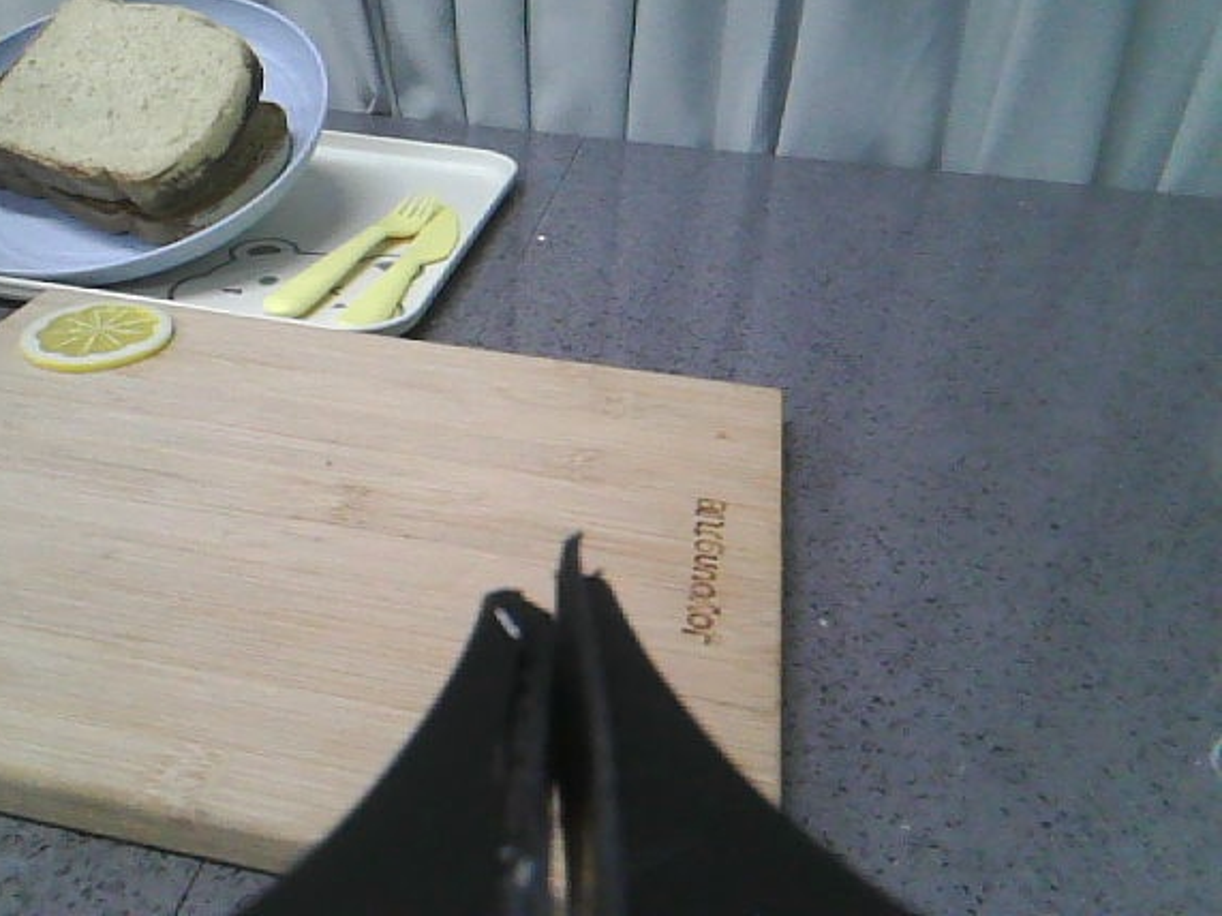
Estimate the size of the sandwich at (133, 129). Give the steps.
Real size ≈ 12.4 cm
Endpoints: (61, 209), (225, 28)
Size in the image = √((225 - 61)² + (209 - 28)²) = 244 px
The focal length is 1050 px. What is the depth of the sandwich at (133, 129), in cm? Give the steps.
Depth = focal length · real size / size in the image = 1050 · 12.4 / 244 = 53.4 cm
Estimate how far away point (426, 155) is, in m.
0.693
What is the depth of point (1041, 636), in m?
0.337
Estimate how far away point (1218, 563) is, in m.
0.374
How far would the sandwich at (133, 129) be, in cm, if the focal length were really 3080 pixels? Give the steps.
Depth = focal length · real size / size in the image = 3080 · 12.4 / 244 = 156.5 cm
